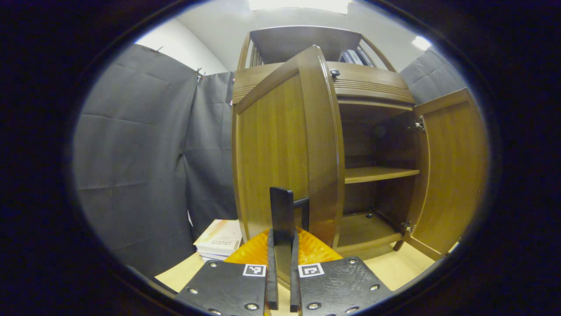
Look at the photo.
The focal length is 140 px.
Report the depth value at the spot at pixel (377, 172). About 374 mm.
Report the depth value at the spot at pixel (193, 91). About 961 mm.
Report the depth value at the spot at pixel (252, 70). About 363 mm.
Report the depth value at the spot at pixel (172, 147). About 760 mm.
